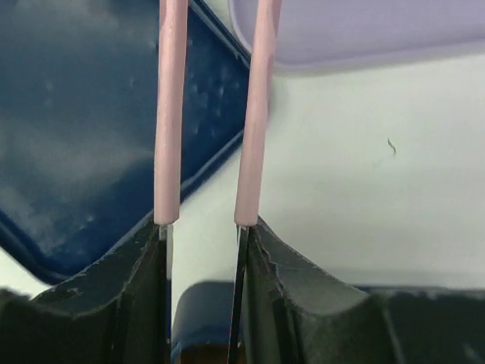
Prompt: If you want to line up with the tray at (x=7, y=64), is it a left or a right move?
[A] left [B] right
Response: [A] left

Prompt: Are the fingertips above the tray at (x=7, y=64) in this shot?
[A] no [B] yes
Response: [A] no

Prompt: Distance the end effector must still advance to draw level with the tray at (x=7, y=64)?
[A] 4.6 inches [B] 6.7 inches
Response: [A] 4.6 inches

